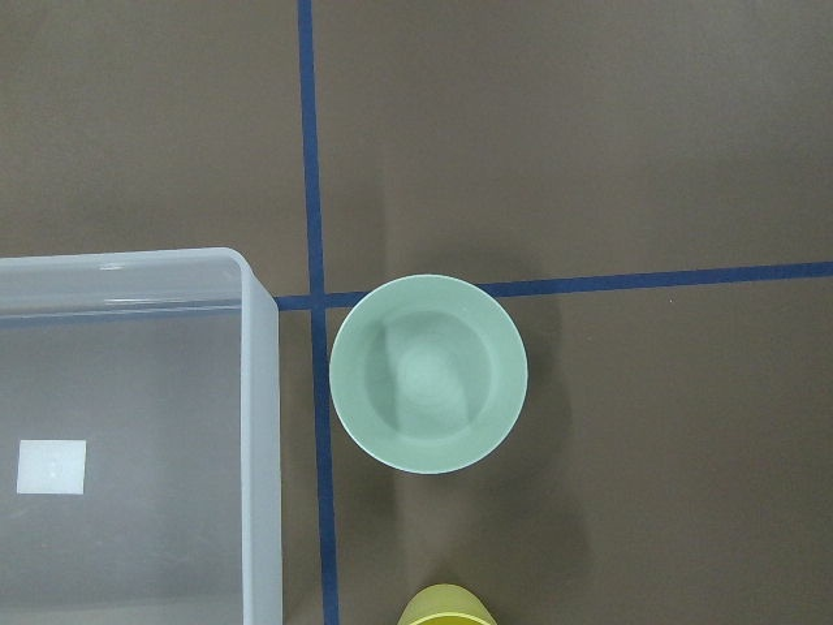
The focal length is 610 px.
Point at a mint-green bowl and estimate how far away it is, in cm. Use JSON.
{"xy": [430, 357], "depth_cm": 40.8}
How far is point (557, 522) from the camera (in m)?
0.397
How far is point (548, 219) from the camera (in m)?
0.421
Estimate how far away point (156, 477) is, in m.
0.399
